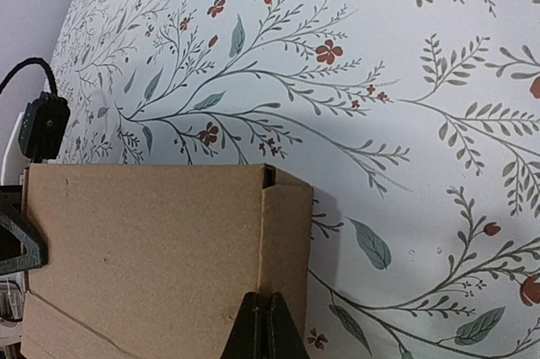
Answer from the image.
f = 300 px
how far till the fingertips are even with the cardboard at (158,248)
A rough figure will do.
~2 centimetres
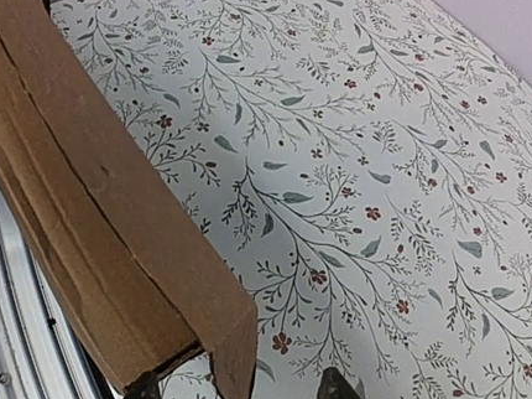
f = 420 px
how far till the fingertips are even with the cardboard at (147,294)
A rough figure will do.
~4 centimetres
